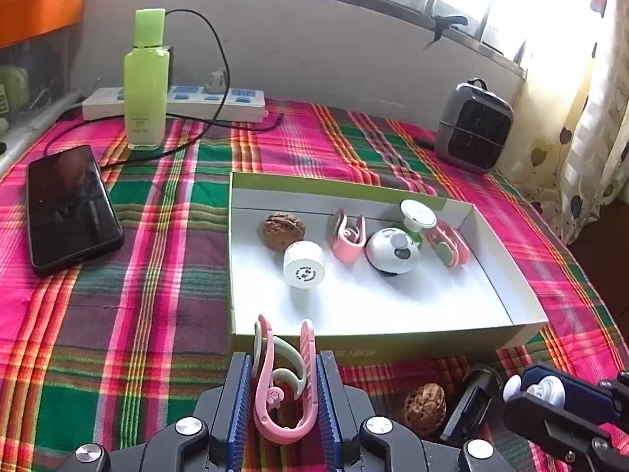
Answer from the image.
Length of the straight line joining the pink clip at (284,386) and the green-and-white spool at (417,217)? 18.9 cm
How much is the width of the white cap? 2.7 cm
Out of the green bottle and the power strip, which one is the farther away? the power strip
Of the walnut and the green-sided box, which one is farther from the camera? the walnut
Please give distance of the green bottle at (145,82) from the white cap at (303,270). 24.5 cm
